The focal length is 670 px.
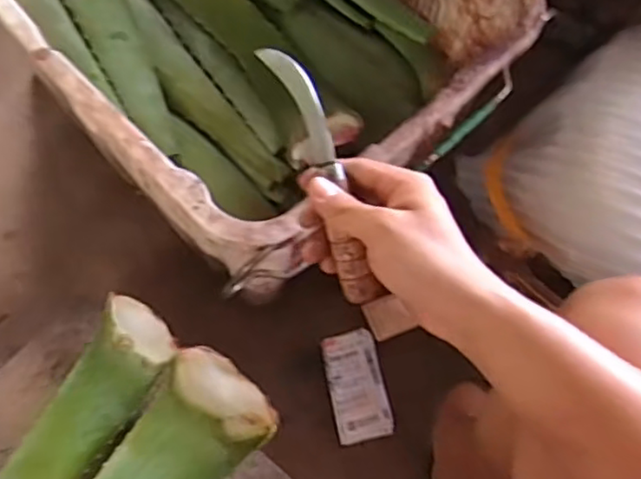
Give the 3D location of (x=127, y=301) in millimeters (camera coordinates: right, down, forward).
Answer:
(-227, 72, 774)

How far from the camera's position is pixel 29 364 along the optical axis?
804 mm

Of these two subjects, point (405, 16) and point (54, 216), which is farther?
point (54, 216)

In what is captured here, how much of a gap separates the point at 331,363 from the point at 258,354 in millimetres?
102

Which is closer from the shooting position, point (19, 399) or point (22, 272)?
point (19, 399)

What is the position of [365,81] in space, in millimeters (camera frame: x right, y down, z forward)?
(55, -202, 845)

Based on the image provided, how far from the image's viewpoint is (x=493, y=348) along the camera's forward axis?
1.301ft

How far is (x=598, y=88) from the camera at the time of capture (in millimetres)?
760

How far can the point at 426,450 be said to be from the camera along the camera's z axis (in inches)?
34.85

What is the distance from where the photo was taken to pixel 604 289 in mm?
462

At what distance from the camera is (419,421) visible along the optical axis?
0.891 meters

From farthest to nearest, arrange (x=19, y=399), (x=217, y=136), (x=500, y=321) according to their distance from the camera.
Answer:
(x=217, y=136) → (x=19, y=399) → (x=500, y=321)

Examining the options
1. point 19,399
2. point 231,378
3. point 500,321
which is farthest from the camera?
point 19,399

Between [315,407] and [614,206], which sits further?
[315,407]

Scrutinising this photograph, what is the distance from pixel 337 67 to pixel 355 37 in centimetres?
4.7

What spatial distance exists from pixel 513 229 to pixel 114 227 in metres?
0.578

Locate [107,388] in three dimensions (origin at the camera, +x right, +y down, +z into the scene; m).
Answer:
(-0.245, 0.170, 0.761)

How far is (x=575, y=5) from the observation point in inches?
42.15

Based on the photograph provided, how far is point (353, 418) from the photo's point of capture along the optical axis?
3.002ft

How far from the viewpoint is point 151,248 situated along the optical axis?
988 mm

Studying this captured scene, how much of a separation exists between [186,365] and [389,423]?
327 millimetres

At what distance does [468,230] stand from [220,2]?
47.5cm

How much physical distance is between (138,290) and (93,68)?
1.047ft
